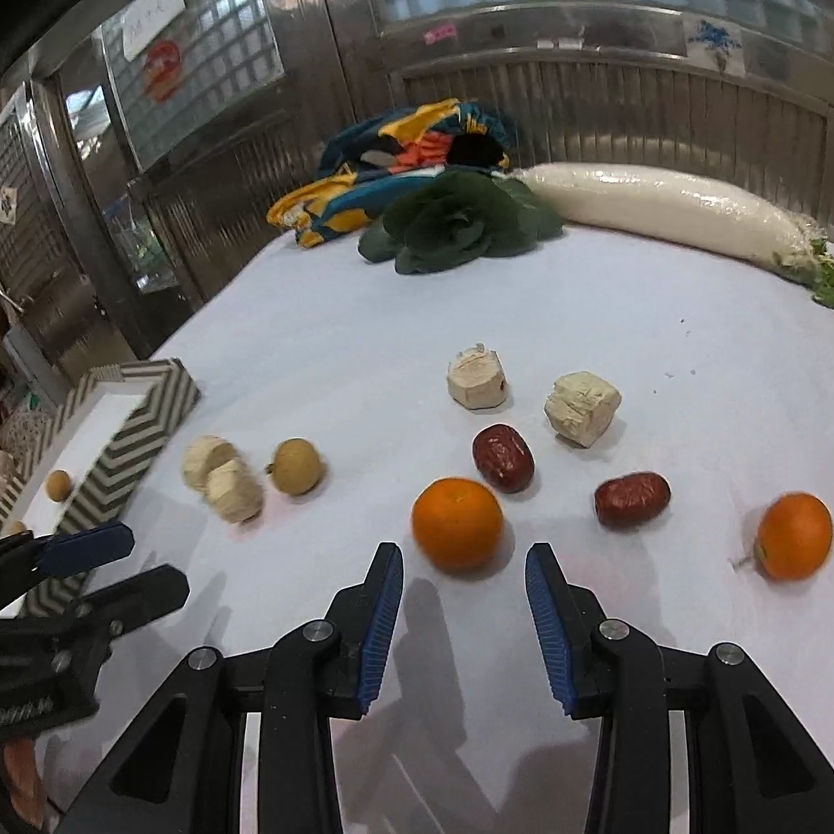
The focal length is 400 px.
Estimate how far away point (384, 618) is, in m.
0.092
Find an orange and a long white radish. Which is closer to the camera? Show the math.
Orange: at (455, 519), depth ≈ 12.6 cm
Long white radish: at (712, 215), depth ≈ 23.6 cm
Compare the depths: 12.6 < 23.6
Closer: orange
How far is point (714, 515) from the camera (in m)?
0.131
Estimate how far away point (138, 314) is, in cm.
134.9
